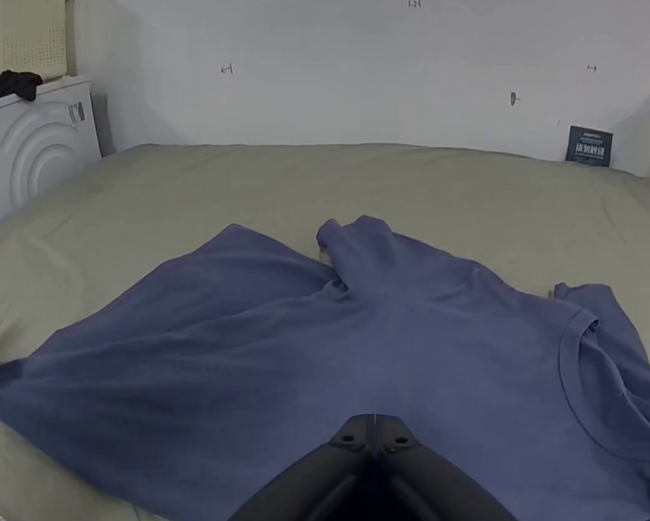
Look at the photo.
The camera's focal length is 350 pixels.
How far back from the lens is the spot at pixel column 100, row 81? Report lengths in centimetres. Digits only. 123.8
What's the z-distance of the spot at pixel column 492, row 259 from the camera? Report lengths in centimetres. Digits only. 43.3
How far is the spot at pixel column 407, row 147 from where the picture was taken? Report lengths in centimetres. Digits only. 100.3
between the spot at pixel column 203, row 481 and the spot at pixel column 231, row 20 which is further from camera spot at pixel column 231, row 20
